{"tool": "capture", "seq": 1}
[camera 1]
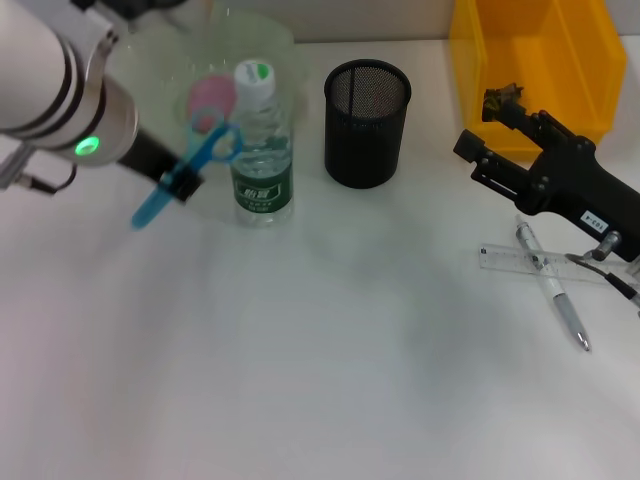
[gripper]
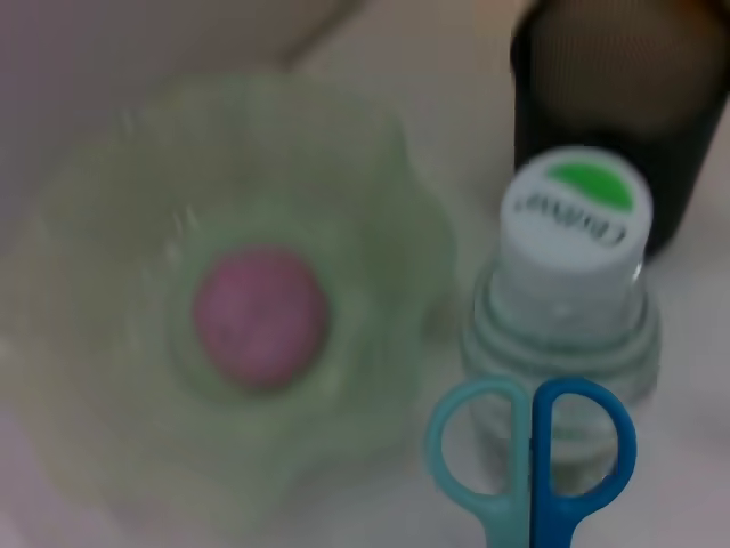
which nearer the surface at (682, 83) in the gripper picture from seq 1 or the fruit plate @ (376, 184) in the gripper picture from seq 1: The surface at (682, 83) in the gripper picture from seq 1
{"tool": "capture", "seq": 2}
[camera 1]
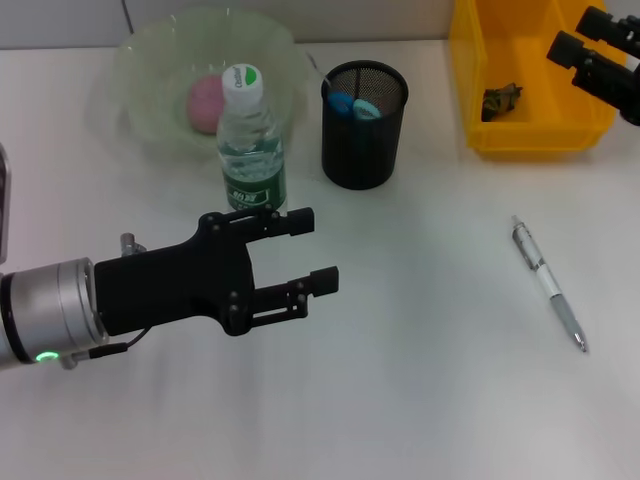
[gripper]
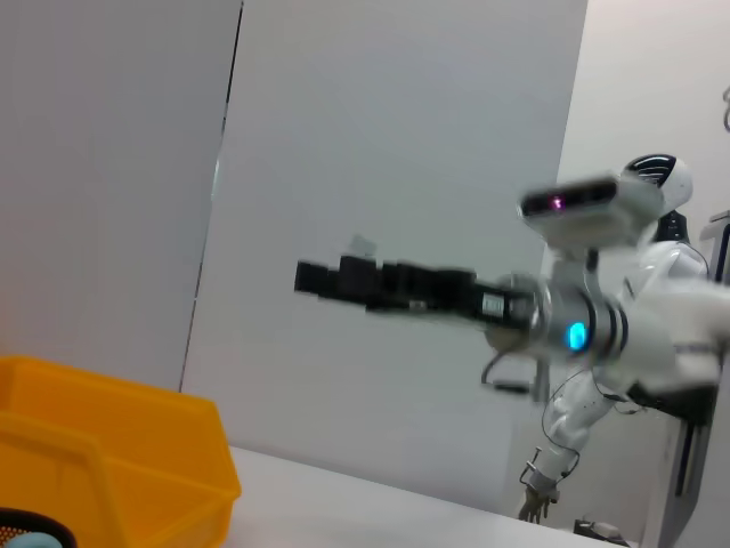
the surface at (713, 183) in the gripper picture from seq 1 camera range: 34.1 centimeters
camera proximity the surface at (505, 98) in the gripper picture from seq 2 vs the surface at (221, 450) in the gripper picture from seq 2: The surface at (221, 450) in the gripper picture from seq 2
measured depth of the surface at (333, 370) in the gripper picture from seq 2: 81.8 centimeters
